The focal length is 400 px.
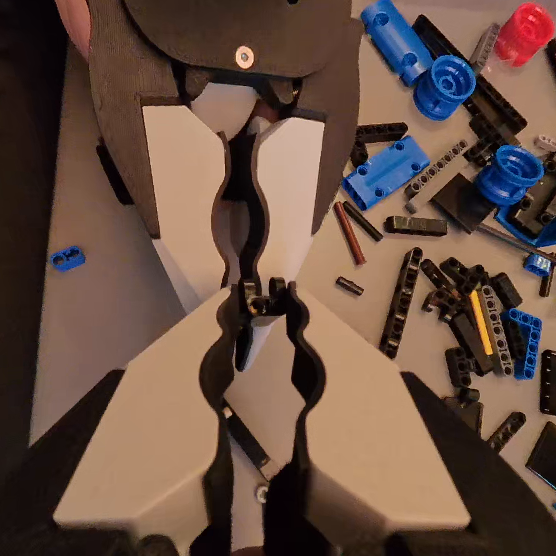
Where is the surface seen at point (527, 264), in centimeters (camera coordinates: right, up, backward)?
(15.7, 0.6, -26.6)

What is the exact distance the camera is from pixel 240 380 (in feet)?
0.673

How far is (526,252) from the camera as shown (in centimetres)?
26.6

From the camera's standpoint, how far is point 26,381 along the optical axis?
17.4 cm

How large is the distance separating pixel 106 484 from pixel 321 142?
13.2 cm

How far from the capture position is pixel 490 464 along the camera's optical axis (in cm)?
7.0

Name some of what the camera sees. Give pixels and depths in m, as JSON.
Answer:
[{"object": "small black connector", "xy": [259, 301], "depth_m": 0.143}]

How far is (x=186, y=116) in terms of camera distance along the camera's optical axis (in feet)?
0.445

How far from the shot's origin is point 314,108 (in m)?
0.152

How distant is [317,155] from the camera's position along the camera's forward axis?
0.156 metres

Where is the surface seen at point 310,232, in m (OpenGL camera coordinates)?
(0.012, 0.016, -0.161)

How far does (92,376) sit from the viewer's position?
189mm
